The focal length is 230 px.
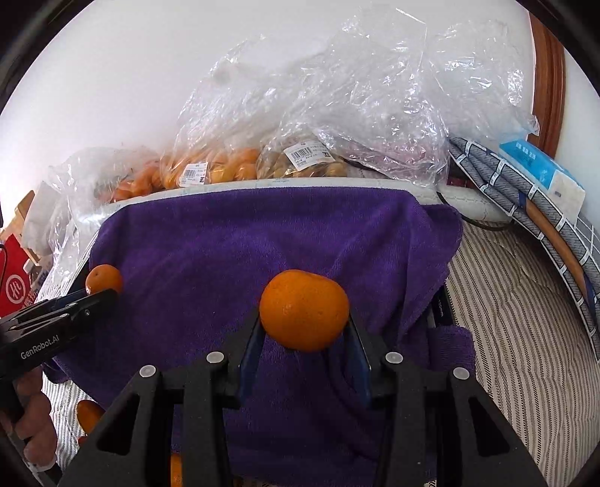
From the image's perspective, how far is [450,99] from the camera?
13.8 centimetres

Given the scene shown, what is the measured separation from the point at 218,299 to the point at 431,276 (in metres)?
0.148

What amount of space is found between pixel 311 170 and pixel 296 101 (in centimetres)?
10.8

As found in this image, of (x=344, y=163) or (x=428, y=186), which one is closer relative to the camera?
(x=428, y=186)

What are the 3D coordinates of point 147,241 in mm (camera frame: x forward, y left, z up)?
(217, 177, 15)

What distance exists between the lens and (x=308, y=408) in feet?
0.349

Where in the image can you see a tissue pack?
[540, 172]

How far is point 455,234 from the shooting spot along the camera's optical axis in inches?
6.69

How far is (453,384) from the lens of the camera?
0.189ft

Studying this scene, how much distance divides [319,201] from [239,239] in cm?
7.9

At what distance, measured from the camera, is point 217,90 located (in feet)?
0.845

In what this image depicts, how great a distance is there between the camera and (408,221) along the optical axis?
6.60 inches

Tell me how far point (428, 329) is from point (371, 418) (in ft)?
0.201

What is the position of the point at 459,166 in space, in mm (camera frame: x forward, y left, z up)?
(203, -174, 99)

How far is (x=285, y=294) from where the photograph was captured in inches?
4.01

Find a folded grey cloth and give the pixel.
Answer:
(498,180)

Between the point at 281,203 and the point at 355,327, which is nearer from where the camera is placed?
the point at 355,327

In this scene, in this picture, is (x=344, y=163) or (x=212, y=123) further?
(x=212, y=123)

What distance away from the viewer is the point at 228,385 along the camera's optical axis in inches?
2.60
